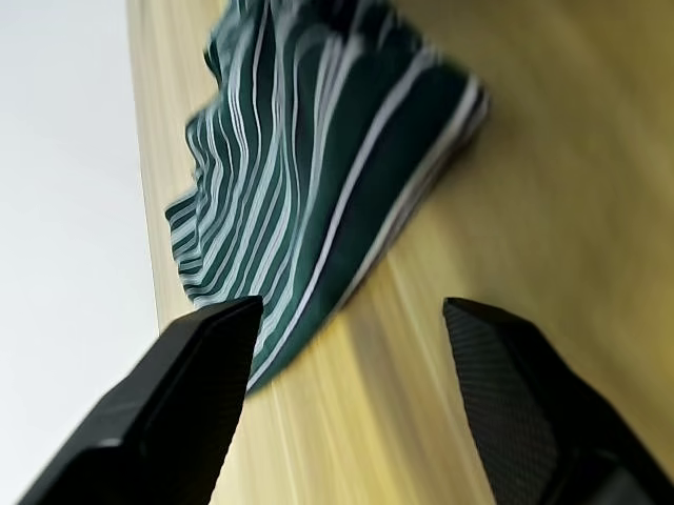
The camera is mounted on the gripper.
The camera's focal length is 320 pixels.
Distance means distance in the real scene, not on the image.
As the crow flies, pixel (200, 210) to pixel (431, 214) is 22.9 cm.
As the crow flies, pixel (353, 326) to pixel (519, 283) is 7.1 cm.
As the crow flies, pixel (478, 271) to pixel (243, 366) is 7.2 cm.
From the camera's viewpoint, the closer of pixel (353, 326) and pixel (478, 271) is pixel (478, 271).
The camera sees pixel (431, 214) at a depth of 10.7 cm.
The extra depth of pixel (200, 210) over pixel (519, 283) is 18.9 cm.
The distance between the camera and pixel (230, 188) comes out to 22.9 cm.
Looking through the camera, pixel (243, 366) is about 8.4 cm away.
